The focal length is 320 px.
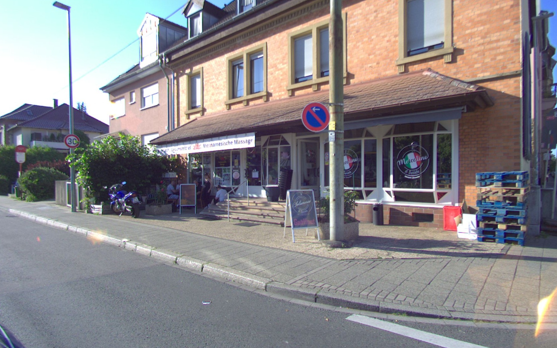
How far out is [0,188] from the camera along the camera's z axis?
28.9m

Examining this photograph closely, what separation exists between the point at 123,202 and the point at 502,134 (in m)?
11.7

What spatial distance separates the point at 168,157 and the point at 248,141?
7302 mm

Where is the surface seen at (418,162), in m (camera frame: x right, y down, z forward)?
(3.76, -0.30, 8.85)

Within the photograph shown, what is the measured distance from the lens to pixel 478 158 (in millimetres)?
8243

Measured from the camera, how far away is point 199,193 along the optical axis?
14180 millimetres

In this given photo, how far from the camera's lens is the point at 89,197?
1291cm

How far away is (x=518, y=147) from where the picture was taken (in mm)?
7746

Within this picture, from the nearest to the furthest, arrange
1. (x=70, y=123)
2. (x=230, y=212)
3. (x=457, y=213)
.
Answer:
(x=457, y=213)
(x=230, y=212)
(x=70, y=123)

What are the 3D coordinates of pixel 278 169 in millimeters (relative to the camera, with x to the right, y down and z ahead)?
(-19, -180, 11860)

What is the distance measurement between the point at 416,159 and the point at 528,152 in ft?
7.75

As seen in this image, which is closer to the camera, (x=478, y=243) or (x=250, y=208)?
(x=478, y=243)

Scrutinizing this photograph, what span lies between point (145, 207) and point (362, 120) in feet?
33.5

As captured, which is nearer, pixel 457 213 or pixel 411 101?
pixel 411 101

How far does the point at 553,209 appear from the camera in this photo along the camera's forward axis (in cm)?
838

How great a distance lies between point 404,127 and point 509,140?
2.45 meters

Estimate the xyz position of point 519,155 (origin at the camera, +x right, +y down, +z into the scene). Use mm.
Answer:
(5542, -416, 7729)

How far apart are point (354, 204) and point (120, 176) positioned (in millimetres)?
11568

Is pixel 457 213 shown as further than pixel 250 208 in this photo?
No

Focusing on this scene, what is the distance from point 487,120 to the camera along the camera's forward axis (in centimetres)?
813

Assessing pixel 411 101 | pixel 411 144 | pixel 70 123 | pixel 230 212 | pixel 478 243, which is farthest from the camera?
pixel 70 123

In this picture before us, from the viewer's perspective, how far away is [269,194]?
1085 centimetres

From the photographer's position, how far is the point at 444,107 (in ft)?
25.0
